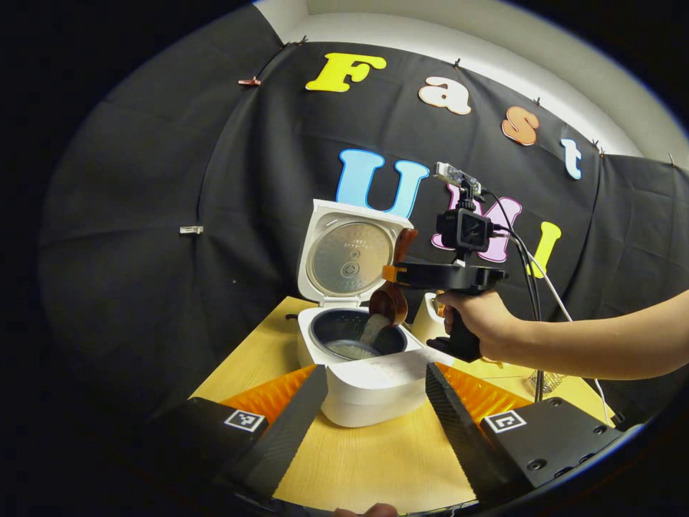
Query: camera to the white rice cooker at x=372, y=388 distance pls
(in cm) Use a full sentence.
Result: The white rice cooker at x=372, y=388 appears at a camera distance of 26.2 cm.
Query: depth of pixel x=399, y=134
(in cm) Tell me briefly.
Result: The camera is separated from pixel x=399, y=134 by 70.8 cm.
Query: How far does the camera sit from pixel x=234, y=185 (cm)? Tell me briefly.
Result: The distance from the camera to pixel x=234, y=185 is 76.8 cm.
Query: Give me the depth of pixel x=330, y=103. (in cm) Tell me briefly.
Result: The range from the camera to pixel x=330, y=103 is 68.8 cm.
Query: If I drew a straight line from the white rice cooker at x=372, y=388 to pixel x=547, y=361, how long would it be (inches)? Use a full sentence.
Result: The direct distance between the white rice cooker at x=372, y=388 and pixel x=547, y=361 works out to 8.8 in.
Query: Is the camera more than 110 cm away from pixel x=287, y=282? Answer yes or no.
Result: no
